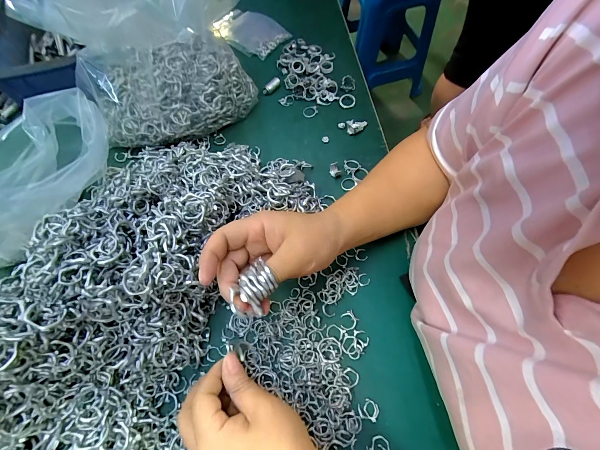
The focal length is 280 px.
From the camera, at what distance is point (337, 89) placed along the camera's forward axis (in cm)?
43.3

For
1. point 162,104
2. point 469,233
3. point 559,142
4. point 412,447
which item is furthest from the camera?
point 162,104

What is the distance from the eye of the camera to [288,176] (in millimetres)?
357

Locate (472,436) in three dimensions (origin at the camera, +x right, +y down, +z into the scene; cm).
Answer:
(11.6, 14.3, 19.0)

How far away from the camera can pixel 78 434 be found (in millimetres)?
227

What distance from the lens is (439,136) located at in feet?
0.944

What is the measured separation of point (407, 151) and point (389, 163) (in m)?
0.023

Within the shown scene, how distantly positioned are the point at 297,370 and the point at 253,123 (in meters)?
0.343

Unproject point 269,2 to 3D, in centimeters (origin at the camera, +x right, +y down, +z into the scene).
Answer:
(-5.8, -42.9, 54.2)

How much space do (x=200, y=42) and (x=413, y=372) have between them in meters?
0.474

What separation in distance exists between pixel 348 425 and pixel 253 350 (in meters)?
0.116

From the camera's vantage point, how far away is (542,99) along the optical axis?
16.6 cm

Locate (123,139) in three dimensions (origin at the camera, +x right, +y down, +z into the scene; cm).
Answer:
(-25.8, -12.5, 41.1)

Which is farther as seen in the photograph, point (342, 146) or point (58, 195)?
point (342, 146)

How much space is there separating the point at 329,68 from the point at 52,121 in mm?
381

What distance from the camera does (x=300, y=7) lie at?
541mm

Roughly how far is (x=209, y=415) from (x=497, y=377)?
0.629 ft

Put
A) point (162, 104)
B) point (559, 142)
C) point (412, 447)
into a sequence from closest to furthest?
point (559, 142) → point (412, 447) → point (162, 104)

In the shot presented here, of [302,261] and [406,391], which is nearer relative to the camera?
[302,261]

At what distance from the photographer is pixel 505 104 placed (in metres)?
0.198

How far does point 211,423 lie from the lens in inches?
7.65

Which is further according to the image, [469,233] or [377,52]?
[377,52]

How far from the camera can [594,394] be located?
12.6cm
